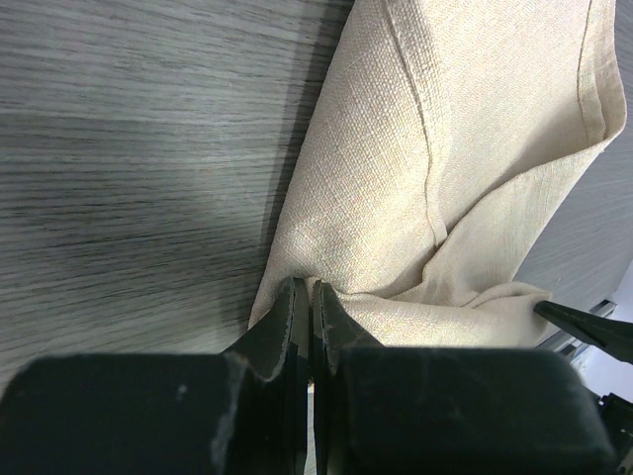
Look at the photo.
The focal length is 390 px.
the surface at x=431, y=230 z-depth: 7.6 inches
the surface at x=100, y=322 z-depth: 4.4 inches
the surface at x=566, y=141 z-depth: 9.8 inches
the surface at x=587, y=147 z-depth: 9.7 inches
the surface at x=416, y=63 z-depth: 4.9 inches
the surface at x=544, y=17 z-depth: 7.4 inches
